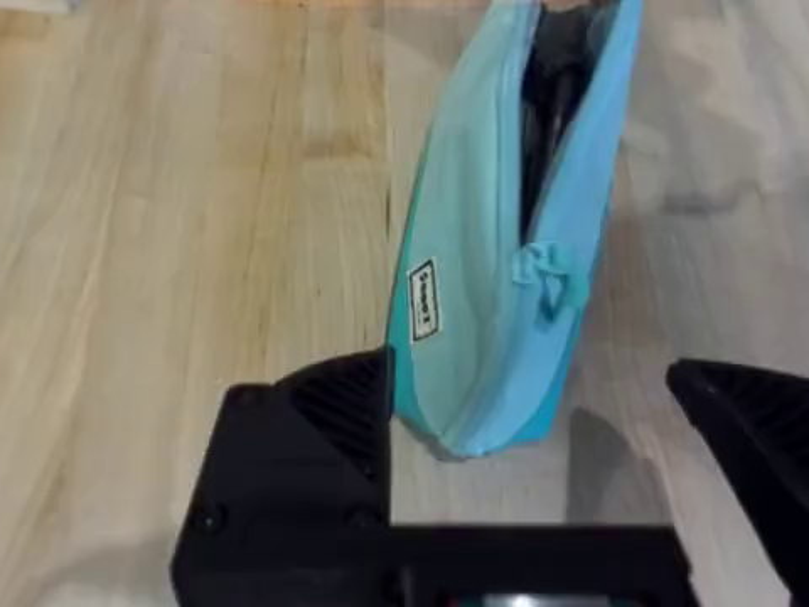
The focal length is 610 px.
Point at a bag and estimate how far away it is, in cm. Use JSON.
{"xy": [511, 193], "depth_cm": 21.7}
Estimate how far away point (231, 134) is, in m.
0.33
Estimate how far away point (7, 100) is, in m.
0.33
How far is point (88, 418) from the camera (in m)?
0.27
